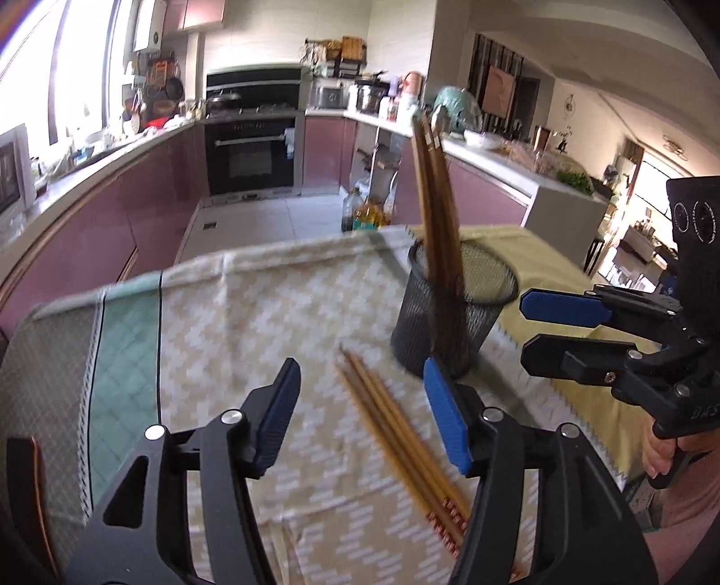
(1) How do the surface at (312, 290) and the surface at (262, 202) compare, which is closer to the camera?
[1] the surface at (312, 290)
[2] the surface at (262, 202)
Solution: 1
(2) How do the surface at (568, 132) and the surface at (452, 121) compare, which is closer to the camera?
[1] the surface at (452, 121)
[2] the surface at (568, 132)
Solution: 1
(3) How do the surface at (288, 182) and the surface at (334, 483) compare, which is closer to the camera?
[1] the surface at (334, 483)
[2] the surface at (288, 182)
Solution: 1
(4) Depth estimate for the surface at (200, 374), please.
[1] 29 cm
[2] 42 cm
[3] 14 cm
[4] 20 cm
Solution: 4
